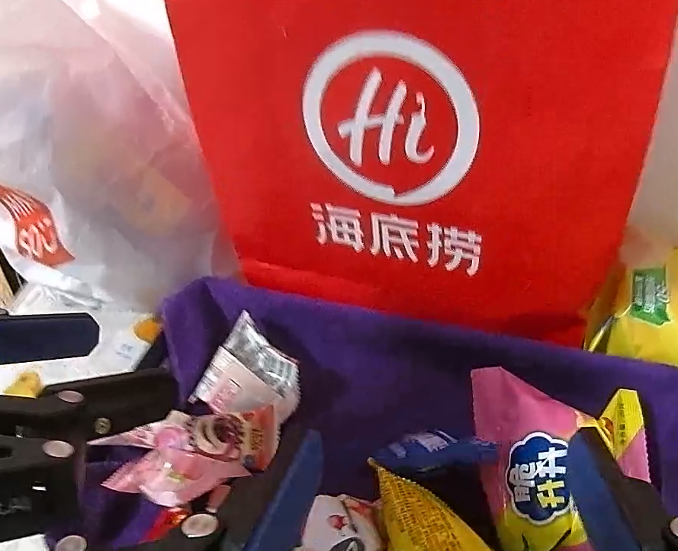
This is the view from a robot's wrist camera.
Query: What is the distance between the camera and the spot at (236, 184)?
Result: 10.4 inches
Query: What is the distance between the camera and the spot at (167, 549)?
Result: 2.7 inches
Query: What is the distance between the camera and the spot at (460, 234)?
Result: 8.7 inches
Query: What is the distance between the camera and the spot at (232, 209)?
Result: 11.0 inches
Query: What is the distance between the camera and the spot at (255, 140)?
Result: 9.3 inches
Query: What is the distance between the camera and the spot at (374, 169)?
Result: 8.6 inches
